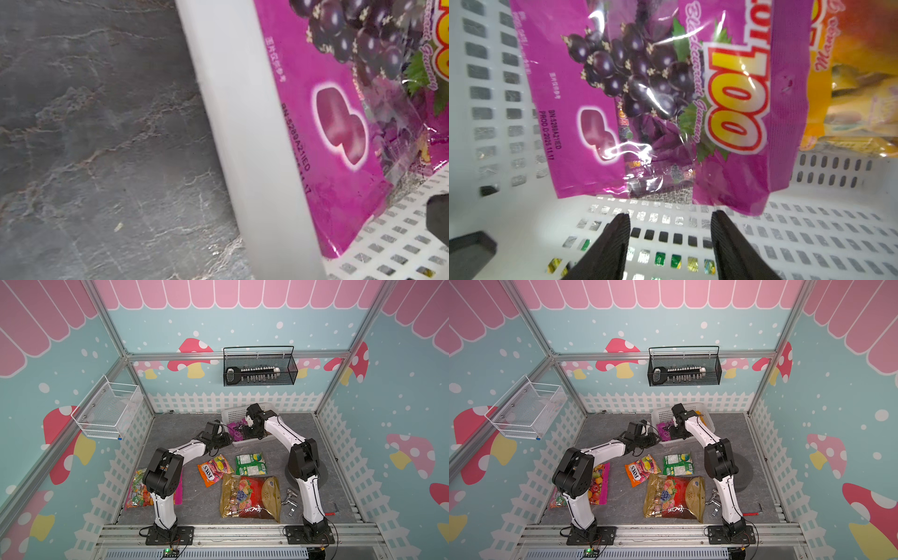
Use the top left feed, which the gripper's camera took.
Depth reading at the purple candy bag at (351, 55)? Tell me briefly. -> 6 inches.
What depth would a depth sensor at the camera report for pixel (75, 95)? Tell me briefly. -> It's about 6 inches away.
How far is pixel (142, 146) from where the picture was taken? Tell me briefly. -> I'd say 7 inches.
